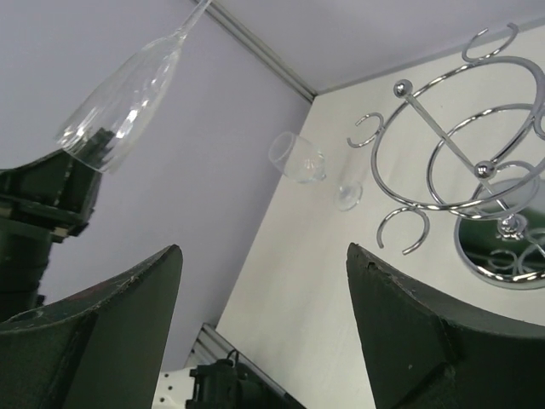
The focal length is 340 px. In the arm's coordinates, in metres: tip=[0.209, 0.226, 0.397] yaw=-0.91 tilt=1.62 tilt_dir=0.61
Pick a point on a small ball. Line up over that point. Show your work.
Small ball: pixel (485, 169)
Where the gripper would land: (537, 404)
Gap right in the image ≈ 0.087 m, after correcting for the viewing angle (in raw pixels, the point is left of the landing spot)
Gap up in the image ≈ 0.084 m
Image right, in the arm's axes = (cos(yaw), sin(yaw)) = (cos(-0.91), sin(-0.91)) = (0.614, -0.790)
Image up, in the arm's axes = (-sin(yaw), cos(yaw)) = (0.790, 0.614)
Move = gap right · image right + gap up · image up = 0.087 · (0.614, -0.790) + 0.084 · (0.790, 0.614) = (0.120, -0.017) m
Goal = tip + move = (0.209, 0.226) + (0.120, -0.017) = (0.329, 0.209) m
Distance to move = √(0.120² + (-0.017)²) = 0.121 m
Lined up already (within 0.02 m)? 0.121 ≥ 0.02, so no
